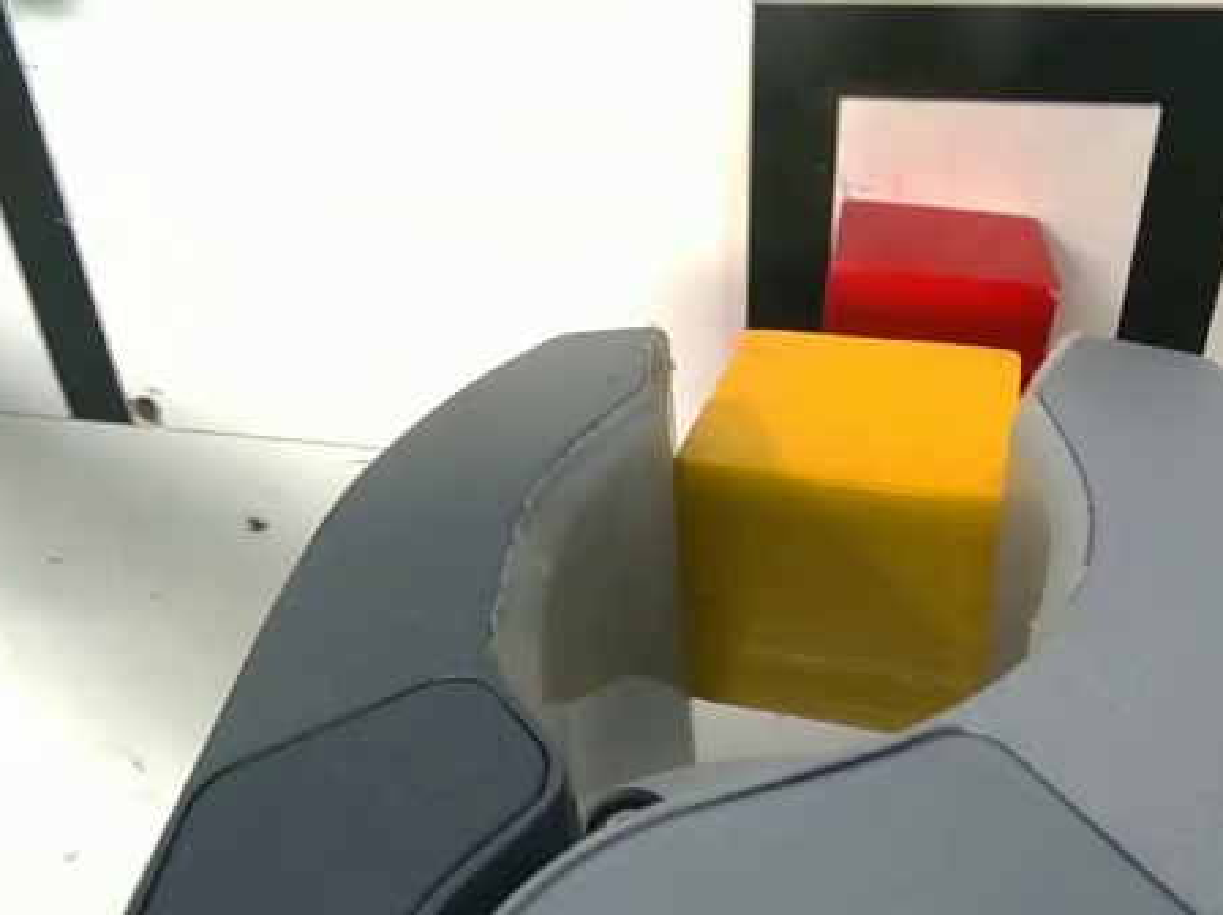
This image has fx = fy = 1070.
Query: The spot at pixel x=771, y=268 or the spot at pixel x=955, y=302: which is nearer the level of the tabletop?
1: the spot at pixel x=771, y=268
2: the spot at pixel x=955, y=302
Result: 1
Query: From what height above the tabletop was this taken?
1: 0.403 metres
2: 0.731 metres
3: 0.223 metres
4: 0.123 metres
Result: 3
